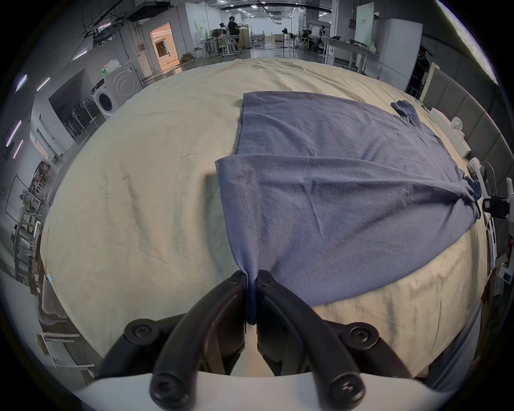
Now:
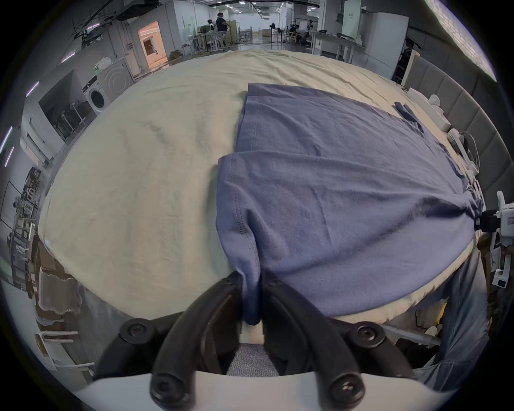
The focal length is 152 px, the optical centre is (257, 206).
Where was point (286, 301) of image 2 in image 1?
on the gripper
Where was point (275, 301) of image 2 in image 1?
on the gripper
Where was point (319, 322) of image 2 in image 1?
on the gripper
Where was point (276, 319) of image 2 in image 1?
on the gripper
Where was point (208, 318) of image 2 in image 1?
on the gripper
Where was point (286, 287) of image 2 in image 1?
on the gripper
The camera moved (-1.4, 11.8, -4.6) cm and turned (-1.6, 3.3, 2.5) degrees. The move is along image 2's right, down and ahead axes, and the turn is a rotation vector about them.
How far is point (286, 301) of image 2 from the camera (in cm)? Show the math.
In image 1: it moves with the camera, so can't triangulate
Estimated depth: about 6.5 cm
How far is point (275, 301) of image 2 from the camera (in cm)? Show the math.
In image 1: it moves with the camera, so can't triangulate
Estimated depth: about 6.8 cm
